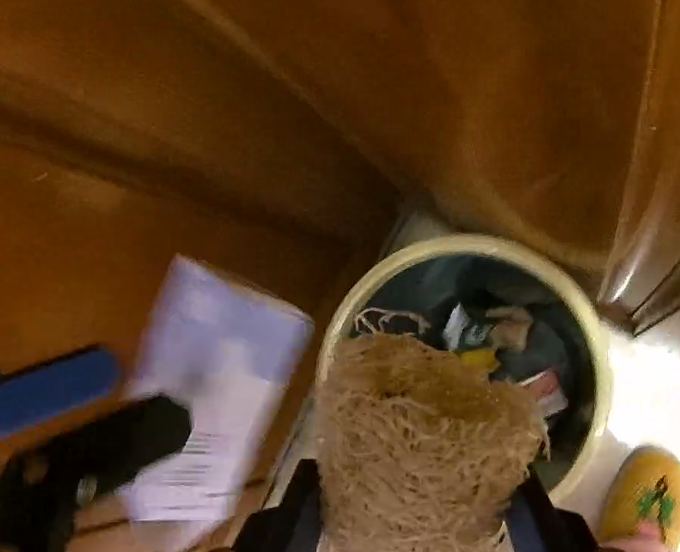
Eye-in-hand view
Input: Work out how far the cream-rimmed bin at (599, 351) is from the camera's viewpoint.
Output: 28.8 cm.
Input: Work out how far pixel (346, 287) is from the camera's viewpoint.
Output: 56.9 cm.
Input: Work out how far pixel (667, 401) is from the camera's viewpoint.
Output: 42.4 cm.
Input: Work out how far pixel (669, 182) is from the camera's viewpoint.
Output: 11.5 cm.
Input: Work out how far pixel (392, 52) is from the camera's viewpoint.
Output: 15.9 cm.
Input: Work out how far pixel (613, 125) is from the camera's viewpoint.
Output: 11.1 cm.
